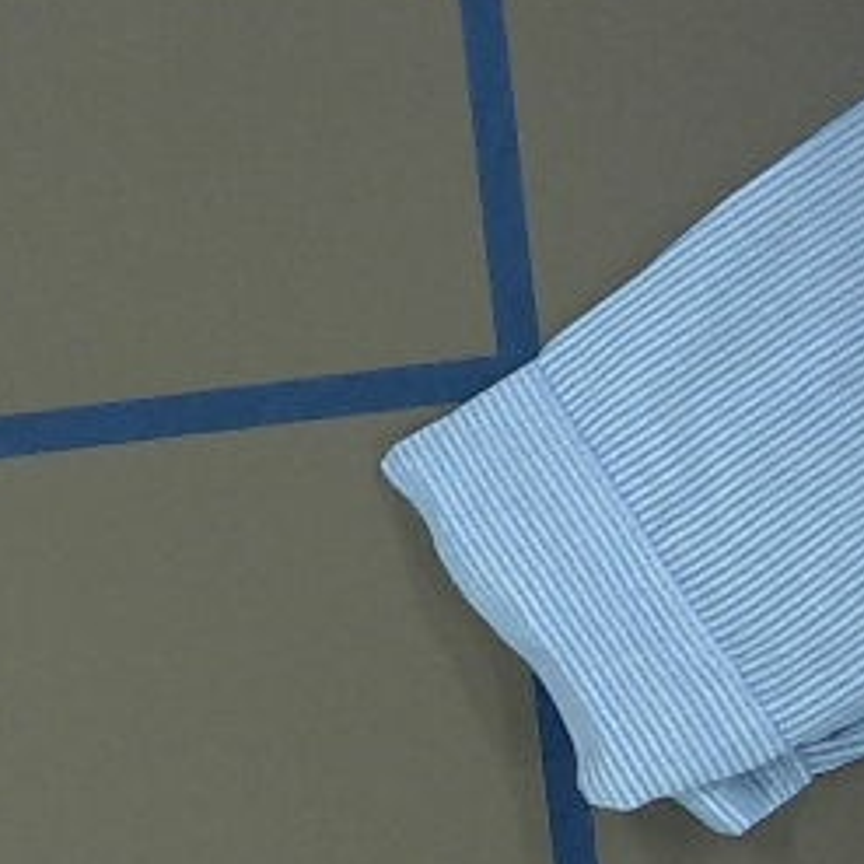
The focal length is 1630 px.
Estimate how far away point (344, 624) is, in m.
0.38
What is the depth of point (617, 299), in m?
0.37
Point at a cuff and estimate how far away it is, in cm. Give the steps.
Position in the image: (540, 540)
Endpoints: (451, 414), (728, 830)
Size in the image = sqrt((728 - 451)**2 + (830 - 414)**2) = 500 px
Actual size ~ 11.3 cm
Depth = focal length * actual size / size in the image = 1630 * 11.3 / 500 = 36.8 cm
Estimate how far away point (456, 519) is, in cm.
37.1
